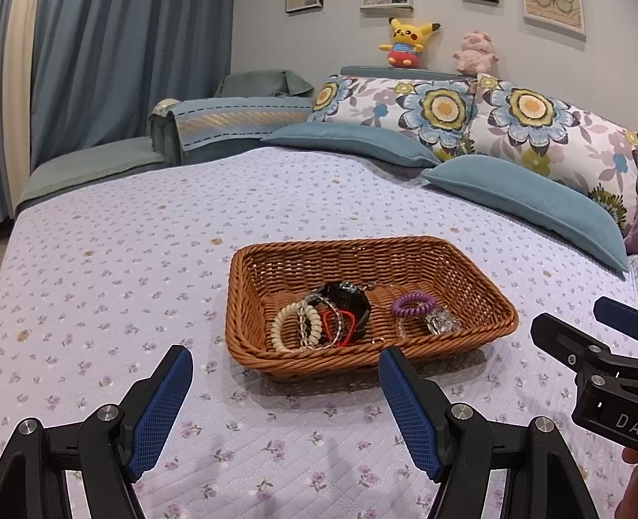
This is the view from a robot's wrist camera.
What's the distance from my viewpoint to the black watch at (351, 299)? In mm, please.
The camera is 301 mm from the black watch at (351, 299).
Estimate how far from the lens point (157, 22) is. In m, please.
Approximately 1.475 m.
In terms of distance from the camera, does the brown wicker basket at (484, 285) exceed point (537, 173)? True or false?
false
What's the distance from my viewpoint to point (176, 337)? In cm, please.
Maybe 28.7 cm.
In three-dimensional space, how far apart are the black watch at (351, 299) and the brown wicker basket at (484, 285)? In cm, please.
About 16.4 cm apart.
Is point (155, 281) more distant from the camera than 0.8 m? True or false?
false
